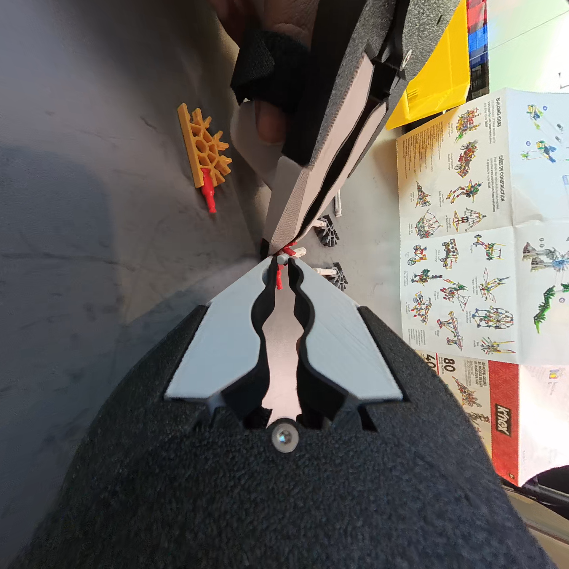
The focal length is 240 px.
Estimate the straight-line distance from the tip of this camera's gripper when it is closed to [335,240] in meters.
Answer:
0.094

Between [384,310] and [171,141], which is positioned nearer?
[171,141]

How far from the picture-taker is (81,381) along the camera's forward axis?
0.087 metres

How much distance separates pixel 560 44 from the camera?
2.659 meters

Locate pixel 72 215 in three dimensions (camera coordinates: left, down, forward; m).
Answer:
(0.077, -0.025, 0.086)

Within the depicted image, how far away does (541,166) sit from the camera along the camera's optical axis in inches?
12.58

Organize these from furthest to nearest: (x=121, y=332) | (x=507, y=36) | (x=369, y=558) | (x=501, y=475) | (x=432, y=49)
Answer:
(x=507, y=36)
(x=501, y=475)
(x=432, y=49)
(x=121, y=332)
(x=369, y=558)

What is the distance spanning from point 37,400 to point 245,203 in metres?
0.127

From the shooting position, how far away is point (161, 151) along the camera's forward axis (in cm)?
11.1

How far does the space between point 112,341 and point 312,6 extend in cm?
14.2

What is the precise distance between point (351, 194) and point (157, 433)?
277 millimetres

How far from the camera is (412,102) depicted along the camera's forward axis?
0.468m

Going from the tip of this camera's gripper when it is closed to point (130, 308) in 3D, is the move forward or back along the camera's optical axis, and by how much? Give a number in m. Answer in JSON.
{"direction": "back", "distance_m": 0.053}

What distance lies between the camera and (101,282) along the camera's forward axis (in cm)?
9.2

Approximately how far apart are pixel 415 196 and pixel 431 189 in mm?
25

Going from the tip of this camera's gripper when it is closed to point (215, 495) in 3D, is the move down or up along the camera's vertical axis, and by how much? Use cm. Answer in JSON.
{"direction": "down", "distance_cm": 5.3}

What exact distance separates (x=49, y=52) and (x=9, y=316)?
0.297 feet

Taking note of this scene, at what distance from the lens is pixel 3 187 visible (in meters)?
0.074

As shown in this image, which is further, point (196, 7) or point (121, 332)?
point (196, 7)

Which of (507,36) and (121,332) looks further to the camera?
(507,36)

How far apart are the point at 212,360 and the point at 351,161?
0.129m

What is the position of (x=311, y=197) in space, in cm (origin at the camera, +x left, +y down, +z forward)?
(-1.4, -4.5, 12.3)

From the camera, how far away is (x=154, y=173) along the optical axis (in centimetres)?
10.9

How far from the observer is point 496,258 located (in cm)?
33.7

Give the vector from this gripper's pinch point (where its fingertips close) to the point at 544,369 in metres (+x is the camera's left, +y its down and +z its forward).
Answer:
(-0.346, 0.127, 0.165)

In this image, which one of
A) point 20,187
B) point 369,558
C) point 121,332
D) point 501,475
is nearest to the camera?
point 369,558

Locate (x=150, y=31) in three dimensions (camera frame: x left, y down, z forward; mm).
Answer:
(61, -115, 109)
